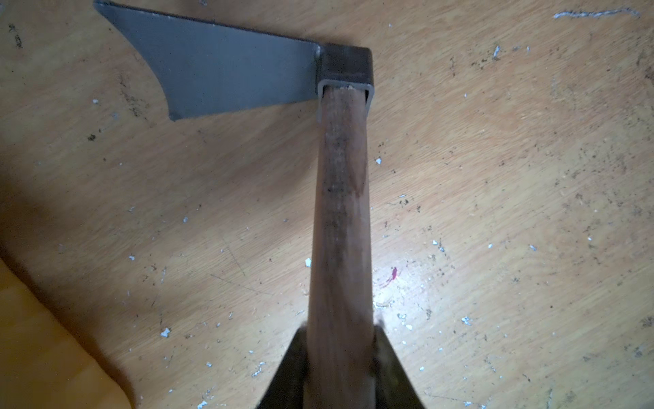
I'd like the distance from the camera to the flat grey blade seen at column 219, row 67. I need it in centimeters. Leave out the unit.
13.5
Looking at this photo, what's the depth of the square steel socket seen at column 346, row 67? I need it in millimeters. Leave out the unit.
123
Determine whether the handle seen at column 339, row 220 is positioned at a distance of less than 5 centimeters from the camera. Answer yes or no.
no
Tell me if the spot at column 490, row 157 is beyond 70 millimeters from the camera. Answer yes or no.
yes
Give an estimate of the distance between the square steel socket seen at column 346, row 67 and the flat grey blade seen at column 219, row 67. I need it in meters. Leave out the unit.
0.076
